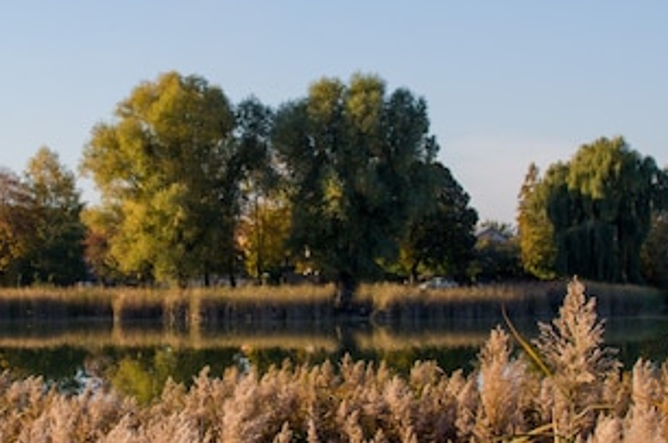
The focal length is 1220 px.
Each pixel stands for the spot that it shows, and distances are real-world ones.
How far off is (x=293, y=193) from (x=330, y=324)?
1220 centimetres

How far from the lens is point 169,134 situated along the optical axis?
153ft

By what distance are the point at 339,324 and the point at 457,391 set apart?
27.8 m

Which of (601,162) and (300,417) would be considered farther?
(601,162)

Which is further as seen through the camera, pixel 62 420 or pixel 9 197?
pixel 9 197

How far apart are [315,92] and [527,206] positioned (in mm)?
16417

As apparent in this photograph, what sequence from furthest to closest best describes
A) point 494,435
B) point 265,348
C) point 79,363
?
point 265,348
point 79,363
point 494,435

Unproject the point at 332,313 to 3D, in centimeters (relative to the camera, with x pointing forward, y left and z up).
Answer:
(4058, 5, -305)

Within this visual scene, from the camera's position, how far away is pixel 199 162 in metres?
47.1

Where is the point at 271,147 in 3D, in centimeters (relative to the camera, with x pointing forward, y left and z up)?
(4885, 251, 298)

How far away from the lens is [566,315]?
3.45m

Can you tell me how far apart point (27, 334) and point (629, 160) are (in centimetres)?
2899

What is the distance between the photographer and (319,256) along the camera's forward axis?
4724cm

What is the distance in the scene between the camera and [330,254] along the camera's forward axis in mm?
46991

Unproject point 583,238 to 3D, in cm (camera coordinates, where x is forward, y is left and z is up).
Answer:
(4995, -1003, -71)

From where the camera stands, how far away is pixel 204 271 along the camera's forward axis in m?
47.4

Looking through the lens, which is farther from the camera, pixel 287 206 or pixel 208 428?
pixel 287 206

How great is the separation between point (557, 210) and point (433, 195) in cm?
618

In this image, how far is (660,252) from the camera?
180 feet

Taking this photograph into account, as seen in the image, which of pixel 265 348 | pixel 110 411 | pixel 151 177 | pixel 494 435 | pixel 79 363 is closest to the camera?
pixel 494 435

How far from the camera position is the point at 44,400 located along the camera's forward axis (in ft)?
28.5

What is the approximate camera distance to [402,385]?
8.61 meters

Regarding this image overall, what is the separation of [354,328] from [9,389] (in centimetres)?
2590
